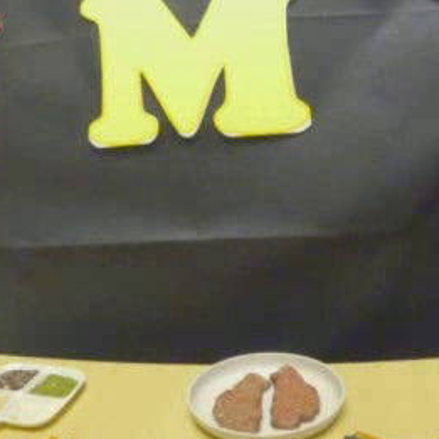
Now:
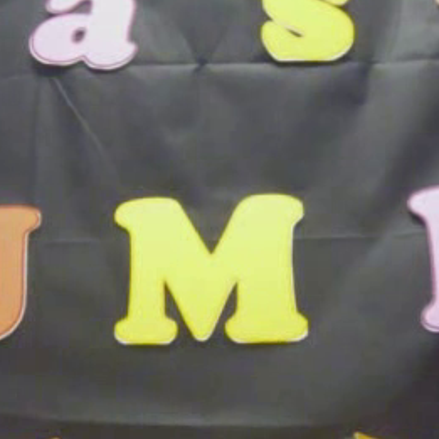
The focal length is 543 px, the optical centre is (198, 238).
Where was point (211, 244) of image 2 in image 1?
[191, 27]
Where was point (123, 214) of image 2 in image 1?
[90, 5]
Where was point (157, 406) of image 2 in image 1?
[142, 220]
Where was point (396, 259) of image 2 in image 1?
[411, 39]
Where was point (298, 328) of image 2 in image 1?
[300, 117]
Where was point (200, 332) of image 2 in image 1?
[186, 127]
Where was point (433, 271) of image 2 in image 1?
out of view
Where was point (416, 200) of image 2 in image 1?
out of view
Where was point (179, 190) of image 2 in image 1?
out of view
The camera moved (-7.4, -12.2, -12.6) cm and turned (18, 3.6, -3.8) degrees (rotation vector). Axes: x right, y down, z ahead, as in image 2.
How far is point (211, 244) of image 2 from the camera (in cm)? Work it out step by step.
Same point in image 1: (191, 27)
Lens distortion: too large to triangulate
Depth by eye ~ 103.5 cm
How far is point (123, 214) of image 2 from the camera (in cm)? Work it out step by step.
Same point in image 1: (90, 5)
Lens distortion: too large to triangulate
Depth by eye ~ 104.8 cm
